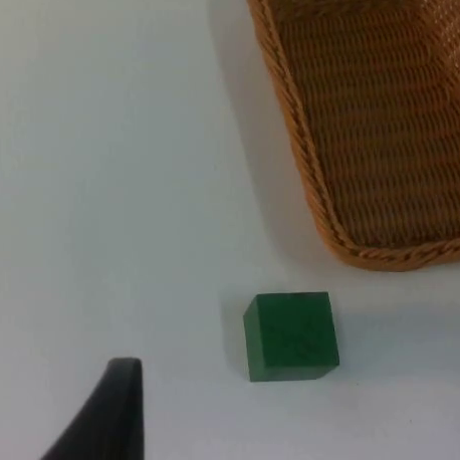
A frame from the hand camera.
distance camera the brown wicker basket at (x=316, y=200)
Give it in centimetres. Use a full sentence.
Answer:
The brown wicker basket at (x=316, y=200) lies at roughly 41.7 cm from the camera.
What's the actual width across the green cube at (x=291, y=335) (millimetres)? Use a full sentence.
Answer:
A grasp on the green cube at (x=291, y=335) requires a jaw opening of about 64 mm.
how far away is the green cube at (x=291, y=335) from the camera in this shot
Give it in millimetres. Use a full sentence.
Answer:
Along the camera's viewing axis, the green cube at (x=291, y=335) is 392 mm out.
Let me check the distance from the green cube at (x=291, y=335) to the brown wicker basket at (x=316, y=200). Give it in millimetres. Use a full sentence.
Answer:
Taking depth into account, the green cube at (x=291, y=335) and the brown wicker basket at (x=316, y=200) are 94 mm apart.
